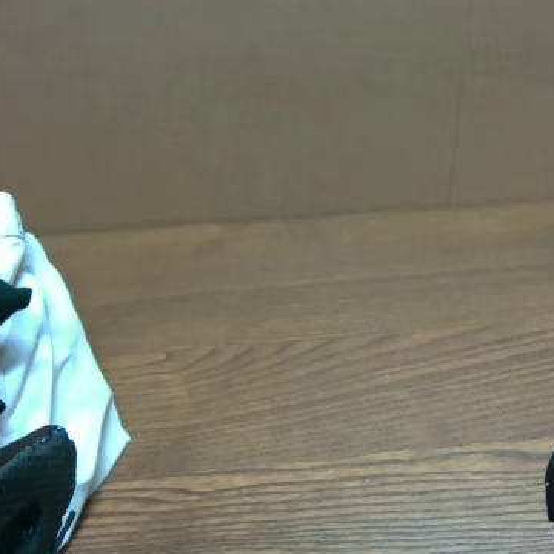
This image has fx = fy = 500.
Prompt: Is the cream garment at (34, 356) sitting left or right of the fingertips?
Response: left

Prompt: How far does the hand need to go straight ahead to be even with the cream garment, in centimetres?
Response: 18.6

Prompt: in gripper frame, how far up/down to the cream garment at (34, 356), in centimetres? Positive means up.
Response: -10.8

